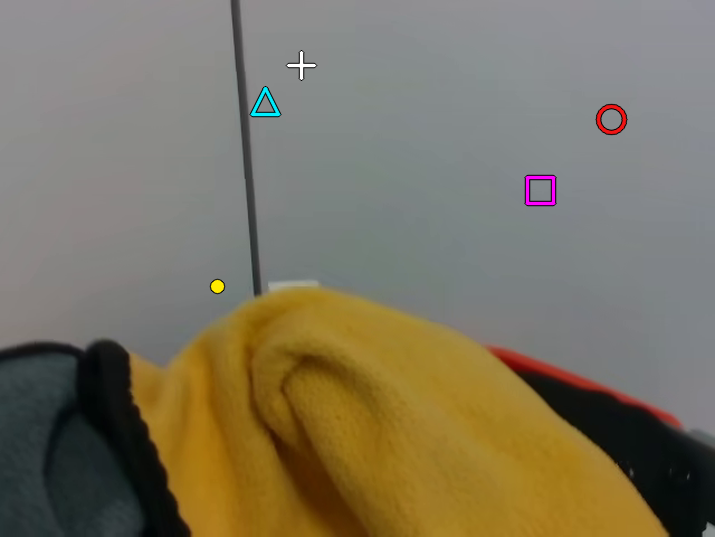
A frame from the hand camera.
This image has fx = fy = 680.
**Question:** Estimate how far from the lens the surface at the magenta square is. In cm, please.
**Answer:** 36.5 centimeters

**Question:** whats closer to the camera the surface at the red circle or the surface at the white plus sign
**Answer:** the surface at the white plus sign

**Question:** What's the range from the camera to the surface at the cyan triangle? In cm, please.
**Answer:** 30.0 centimeters

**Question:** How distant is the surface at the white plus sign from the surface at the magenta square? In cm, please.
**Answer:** 14.8 centimeters

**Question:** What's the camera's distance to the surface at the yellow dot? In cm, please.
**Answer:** 32.9 centimeters

